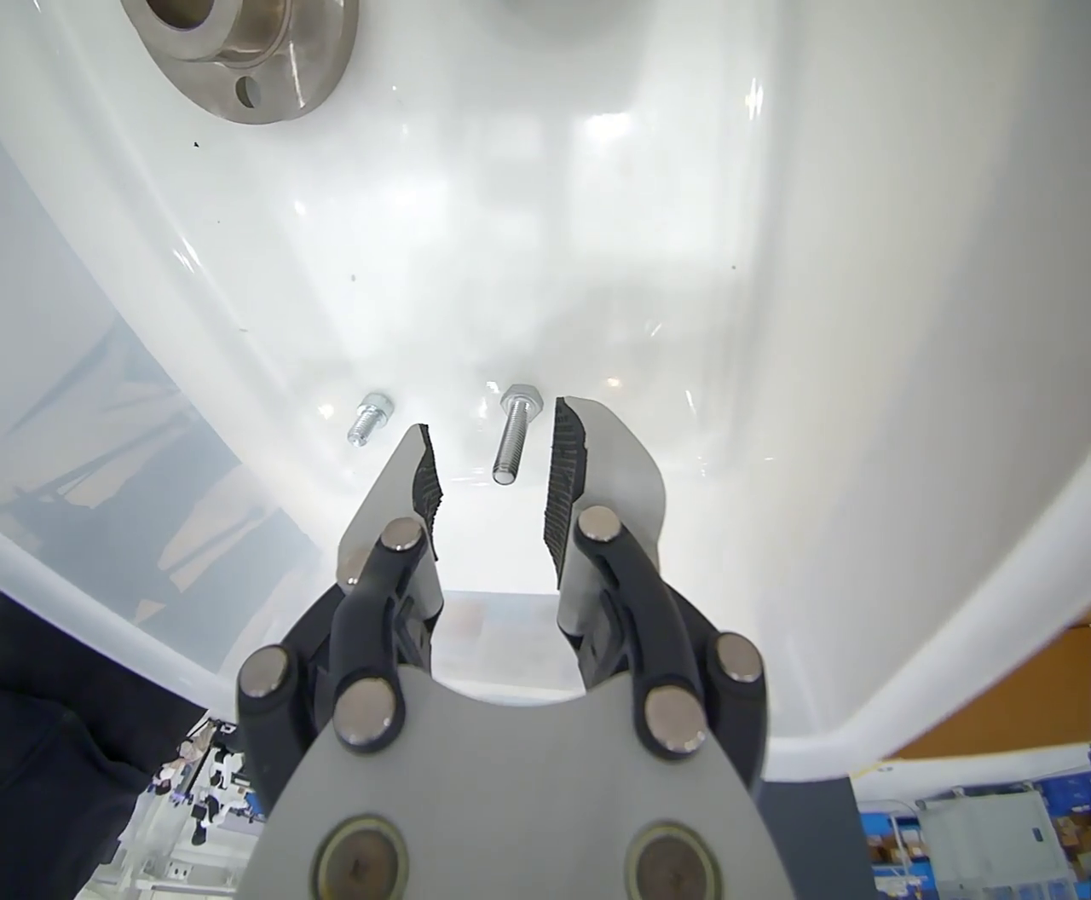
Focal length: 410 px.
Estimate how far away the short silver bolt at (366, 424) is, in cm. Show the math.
Actual size ≈ 2.3 cm
Edge pixels: (354, 446), (383, 395)
Apparent size = √((383 − 354)² + (446 − 395)²) = 59 px
Distance = focal length × actual size / apparent size = 410 × 2.3 / 59 = 16.0 cm
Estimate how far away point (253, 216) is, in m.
0.120
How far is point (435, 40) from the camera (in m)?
0.088
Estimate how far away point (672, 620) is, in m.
0.070
